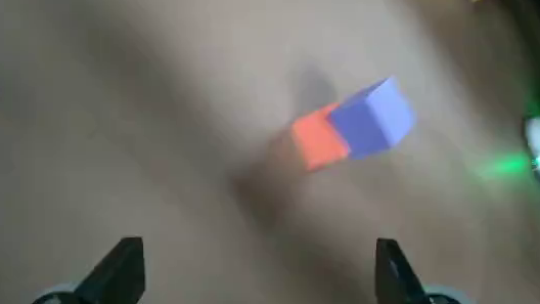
The gap from the gripper tips to the purple block at [374, 118] is around 278 millimetres.
